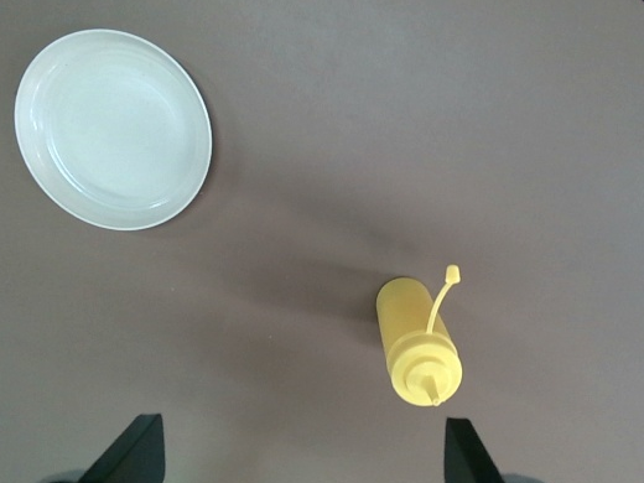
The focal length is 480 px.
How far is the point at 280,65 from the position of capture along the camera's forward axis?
1.626 feet

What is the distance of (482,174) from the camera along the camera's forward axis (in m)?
0.519

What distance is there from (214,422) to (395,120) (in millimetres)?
436

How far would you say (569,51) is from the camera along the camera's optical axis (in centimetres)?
48.3

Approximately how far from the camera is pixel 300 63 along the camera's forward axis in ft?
1.622

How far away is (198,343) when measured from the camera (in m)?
0.586

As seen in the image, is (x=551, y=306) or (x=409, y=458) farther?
(x=409, y=458)

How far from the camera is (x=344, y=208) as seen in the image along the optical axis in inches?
21.03

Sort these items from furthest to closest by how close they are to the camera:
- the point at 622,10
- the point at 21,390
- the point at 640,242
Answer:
1. the point at 21,390
2. the point at 640,242
3. the point at 622,10

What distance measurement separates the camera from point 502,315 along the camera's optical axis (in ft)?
1.852

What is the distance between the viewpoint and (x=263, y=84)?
0.501 m

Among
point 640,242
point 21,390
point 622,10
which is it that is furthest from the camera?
point 21,390

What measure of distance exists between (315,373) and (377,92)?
0.339 meters

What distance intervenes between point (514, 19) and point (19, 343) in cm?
67.2

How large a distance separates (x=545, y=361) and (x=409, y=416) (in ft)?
0.606

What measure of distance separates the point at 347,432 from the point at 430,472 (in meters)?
0.130

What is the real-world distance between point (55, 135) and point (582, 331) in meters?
0.640

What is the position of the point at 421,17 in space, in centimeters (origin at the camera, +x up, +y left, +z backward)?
(22.3, -10.0, -47.9)

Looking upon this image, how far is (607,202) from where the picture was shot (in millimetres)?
524

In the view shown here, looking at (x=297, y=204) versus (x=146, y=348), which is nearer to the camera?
(x=297, y=204)

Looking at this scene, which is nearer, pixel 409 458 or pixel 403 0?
pixel 403 0

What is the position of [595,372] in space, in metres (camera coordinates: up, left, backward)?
(-0.165, -0.344, -0.583)

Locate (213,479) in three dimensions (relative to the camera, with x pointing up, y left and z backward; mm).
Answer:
(-323, 147, -643)
